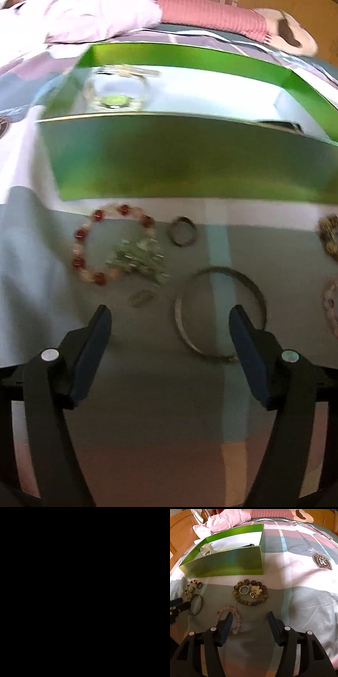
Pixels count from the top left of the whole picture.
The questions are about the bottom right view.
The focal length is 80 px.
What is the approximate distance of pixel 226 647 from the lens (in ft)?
0.355

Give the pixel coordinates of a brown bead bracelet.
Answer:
(250, 593)

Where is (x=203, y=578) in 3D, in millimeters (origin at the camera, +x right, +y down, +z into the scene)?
(-153, -44, 205)

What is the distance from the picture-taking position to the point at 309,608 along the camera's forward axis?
0.119 metres

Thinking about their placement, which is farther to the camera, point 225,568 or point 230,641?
point 225,568

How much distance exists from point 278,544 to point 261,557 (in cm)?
15.9

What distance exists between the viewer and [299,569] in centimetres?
16.5

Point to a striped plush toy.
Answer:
[277,514]

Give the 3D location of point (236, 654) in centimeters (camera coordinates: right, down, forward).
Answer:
(-2.8, 10.3, 10.1)

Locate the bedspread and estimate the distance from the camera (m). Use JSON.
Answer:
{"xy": [303, 586], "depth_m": 0.140}

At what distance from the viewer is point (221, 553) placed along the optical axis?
129mm

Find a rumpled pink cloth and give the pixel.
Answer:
(226, 520)

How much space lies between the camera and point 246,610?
139mm

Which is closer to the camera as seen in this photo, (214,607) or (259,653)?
(259,653)

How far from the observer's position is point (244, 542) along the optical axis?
0.900ft

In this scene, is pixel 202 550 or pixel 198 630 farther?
pixel 202 550

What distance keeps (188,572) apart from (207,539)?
0.658ft

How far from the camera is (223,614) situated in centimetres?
14.2

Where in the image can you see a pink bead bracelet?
(238,618)

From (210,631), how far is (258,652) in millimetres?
83

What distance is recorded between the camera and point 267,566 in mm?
183

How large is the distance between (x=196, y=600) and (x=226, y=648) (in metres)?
0.143
